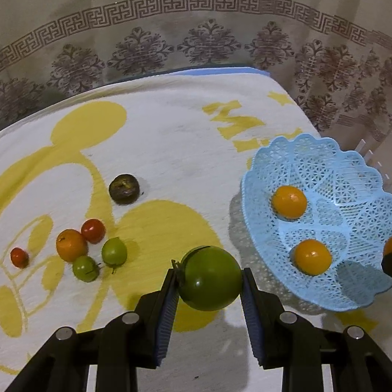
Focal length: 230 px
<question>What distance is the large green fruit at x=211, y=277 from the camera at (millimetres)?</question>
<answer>The z-distance from the camera to the large green fruit at x=211, y=277 is 99mm.</answer>
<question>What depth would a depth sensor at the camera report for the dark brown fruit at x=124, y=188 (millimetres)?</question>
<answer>The depth of the dark brown fruit at x=124, y=188 is 264mm.</answer>
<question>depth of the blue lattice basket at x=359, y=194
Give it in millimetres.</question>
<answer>Looking through the camera, the blue lattice basket at x=359, y=194 is about 251mm away.</answer>
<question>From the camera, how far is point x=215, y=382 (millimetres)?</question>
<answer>From where the picture was taken, point x=215, y=382 is about 169mm away.</answer>
